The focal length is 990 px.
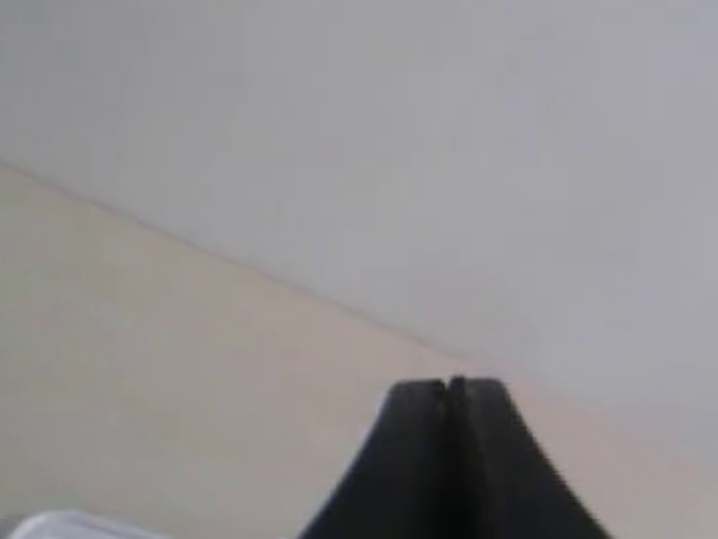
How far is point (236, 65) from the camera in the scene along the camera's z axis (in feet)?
2.08

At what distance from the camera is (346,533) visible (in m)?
0.08

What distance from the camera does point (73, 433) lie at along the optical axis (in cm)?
51.5

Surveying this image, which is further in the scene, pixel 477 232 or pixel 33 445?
pixel 477 232

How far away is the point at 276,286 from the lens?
756 mm

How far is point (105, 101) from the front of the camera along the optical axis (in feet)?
2.11

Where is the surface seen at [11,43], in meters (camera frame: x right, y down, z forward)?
(-0.210, -0.138, 0.615)

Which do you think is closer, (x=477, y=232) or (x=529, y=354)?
(x=477, y=232)

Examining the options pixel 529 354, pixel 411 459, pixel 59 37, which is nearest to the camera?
pixel 411 459

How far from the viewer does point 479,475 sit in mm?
93

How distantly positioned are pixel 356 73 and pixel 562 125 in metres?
0.15

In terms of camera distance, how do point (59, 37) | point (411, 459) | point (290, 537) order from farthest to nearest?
point (59, 37), point (290, 537), point (411, 459)

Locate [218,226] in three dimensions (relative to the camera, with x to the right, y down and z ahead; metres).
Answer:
(-0.099, -0.031, 0.706)

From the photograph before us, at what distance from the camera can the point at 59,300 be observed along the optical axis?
0.59 metres

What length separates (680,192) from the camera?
0.72m

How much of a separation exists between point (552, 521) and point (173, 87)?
23.19 inches

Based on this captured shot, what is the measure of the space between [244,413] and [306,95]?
0.682 ft

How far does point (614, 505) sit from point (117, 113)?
0.47 meters

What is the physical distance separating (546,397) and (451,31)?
1.117ft

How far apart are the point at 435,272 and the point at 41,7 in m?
0.33

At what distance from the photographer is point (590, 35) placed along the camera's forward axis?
64.4 centimetres

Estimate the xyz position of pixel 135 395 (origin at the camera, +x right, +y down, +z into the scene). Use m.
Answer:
(-0.121, 0.068, 0.564)

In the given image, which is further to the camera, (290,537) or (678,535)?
(678,535)
